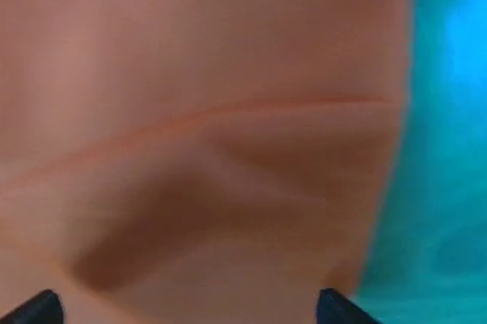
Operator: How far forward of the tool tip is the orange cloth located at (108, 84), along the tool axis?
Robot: Around 0.03 metres.
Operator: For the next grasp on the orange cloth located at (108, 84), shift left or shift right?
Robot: Left.
